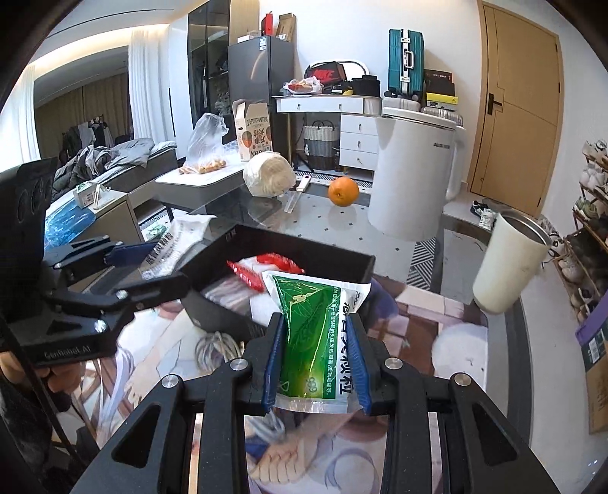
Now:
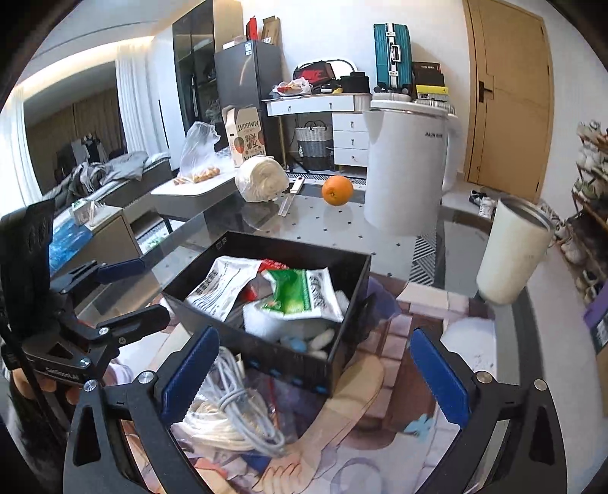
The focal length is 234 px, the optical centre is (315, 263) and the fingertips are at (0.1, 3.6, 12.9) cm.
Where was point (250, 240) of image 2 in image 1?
[257, 234]
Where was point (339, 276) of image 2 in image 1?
[342, 275]
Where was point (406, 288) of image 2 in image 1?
[404, 290]
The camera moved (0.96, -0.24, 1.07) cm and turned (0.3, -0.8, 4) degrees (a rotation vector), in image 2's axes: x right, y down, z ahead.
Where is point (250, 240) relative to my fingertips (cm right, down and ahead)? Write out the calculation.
In image 1: (257, 234)
Lens distortion: small
Corrected for the turn = (257, 234) rotated by (-0.3, 0.8, -4) degrees = (259, 239)
Parallax in x = 259 - 250 = 9 px, too small to triangulate
Depth by eye ~ 26.5 cm
Right of the camera ~ -7.6 cm
Down from the camera ~ -2.6 cm
Offset = (right, down, depth) - fingertips = (-7.6, -2.6, 26.5) - (0.1, 3.6, 12.9) = (-7.7, -6.2, 13.6) cm
Between the fingers? no
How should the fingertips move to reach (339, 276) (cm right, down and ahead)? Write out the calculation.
In image 1: (342, 275)
Lens distortion: small
Corrected for the turn = (342, 275) rotated by (-0.3, 0.8, -4) degrees = (346, 274)
Parallax in x = 346 - 339 = 7 px, too small to triangulate
Depth by eye ~ 24.5 cm
Right of the camera = (x - centre x) * depth / focal length = (339 - 315) * 24.5 / 234 = 2.5 cm
Down from the camera = (y - centre y) * depth / focal length = (276 - 263) * 24.5 / 234 = 1.4 cm
Offset = (right, down, depth) - fingertips = (2.5, 1.4, 24.5) - (0.1, 3.6, 12.9) = (2.4, -2.2, 11.6) cm
Between the fingers? no
